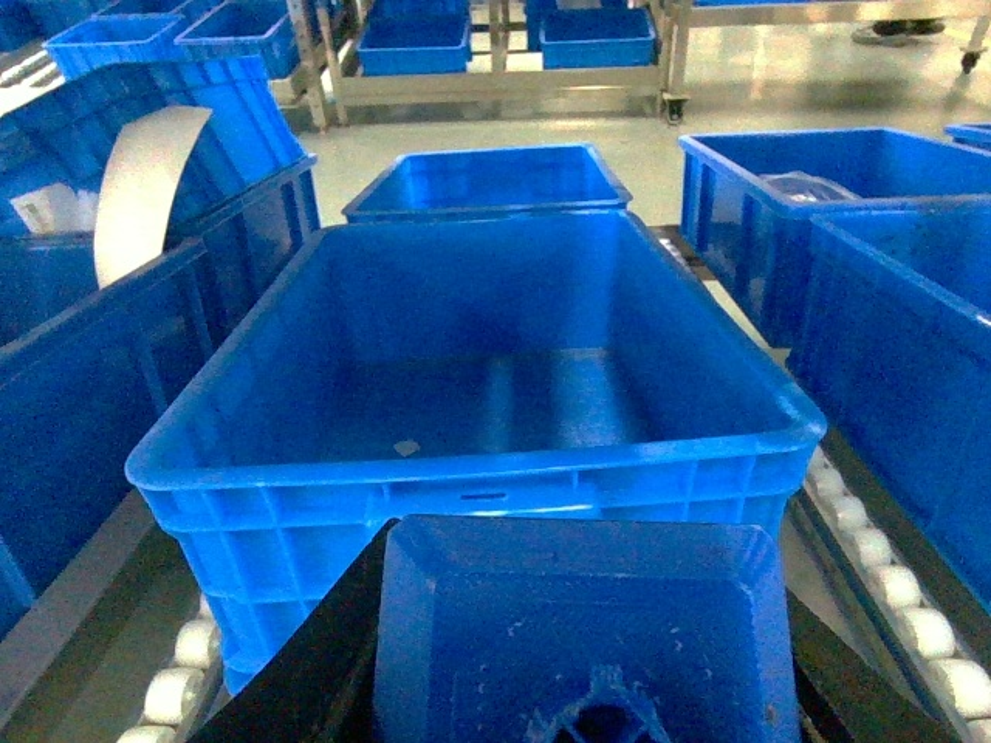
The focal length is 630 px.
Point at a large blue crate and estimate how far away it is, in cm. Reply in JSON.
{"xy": [514, 349], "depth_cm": 71.0}
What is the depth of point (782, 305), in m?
0.684
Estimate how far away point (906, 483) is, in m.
0.465
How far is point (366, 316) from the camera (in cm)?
67.9
